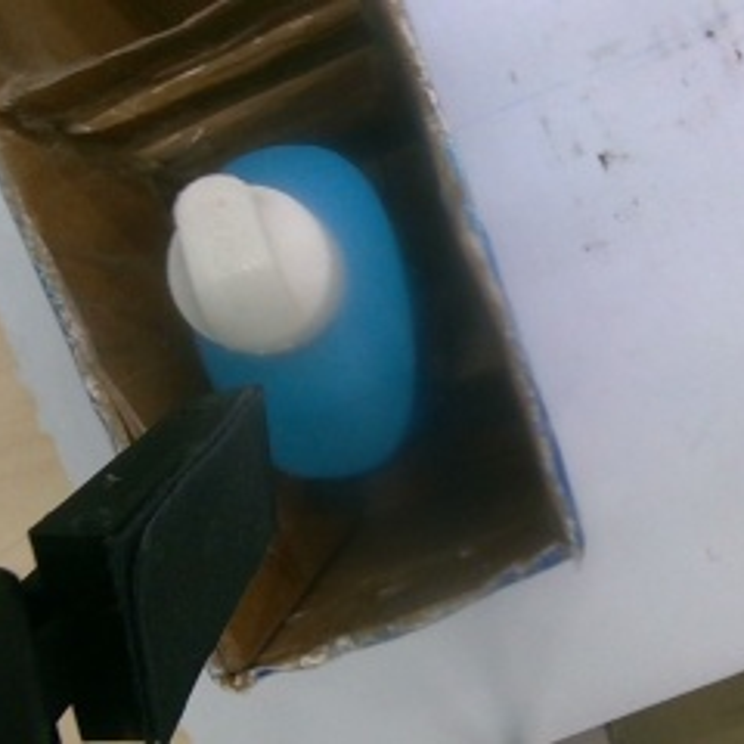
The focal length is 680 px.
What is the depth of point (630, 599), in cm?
32.9
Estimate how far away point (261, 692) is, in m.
0.336
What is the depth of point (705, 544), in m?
0.327
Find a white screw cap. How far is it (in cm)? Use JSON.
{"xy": [308, 317], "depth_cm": 13.4}
